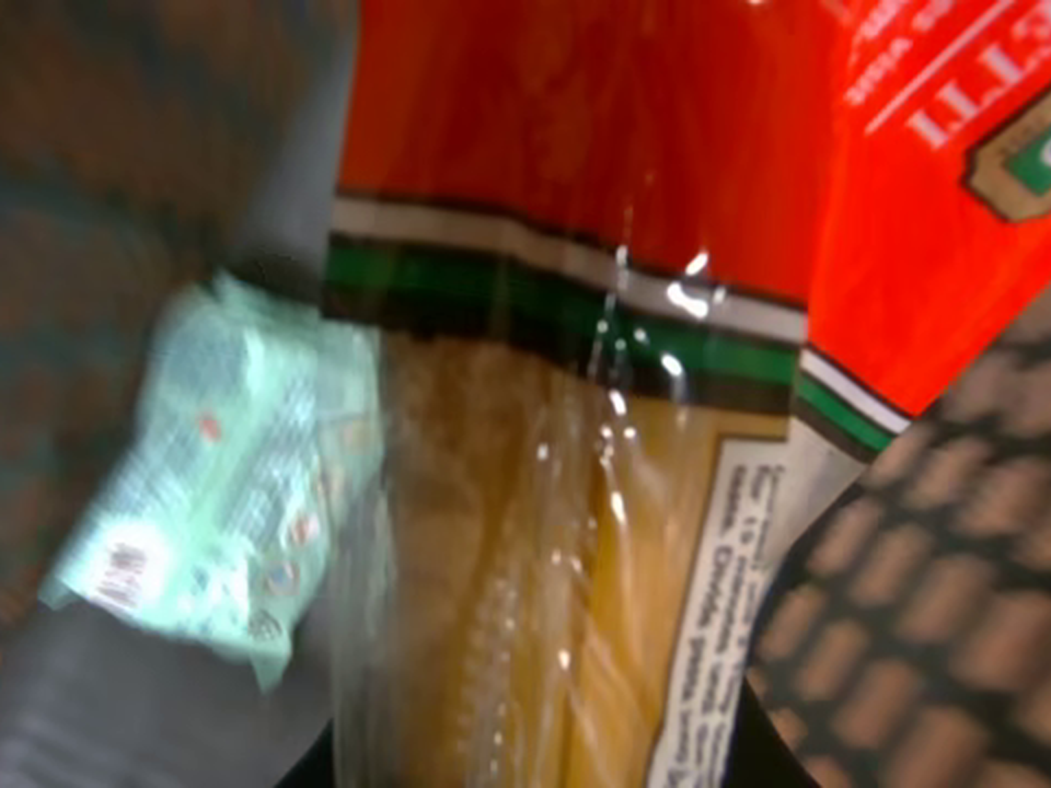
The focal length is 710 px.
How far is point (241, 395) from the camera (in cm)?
23.2
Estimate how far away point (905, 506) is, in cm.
23.2
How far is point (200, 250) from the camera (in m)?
0.224
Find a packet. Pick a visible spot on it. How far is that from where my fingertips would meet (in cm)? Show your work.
Where the fingertips would meet: at (523, 648), depth ≈ 9.5 cm
Packet: at (200, 550), depth ≈ 23.9 cm
Ahead = object depth − fingertip depth = 23.9 − 9.5 = 14.4 cm
Right of the fingertips ≈ -11.1 cm
Down from the fingertips ≈ 1.8 cm
Distance = √(ahead² + right² + down²) = √(14.4² + (-11.1)² + 1.8²) = 18.3 cm
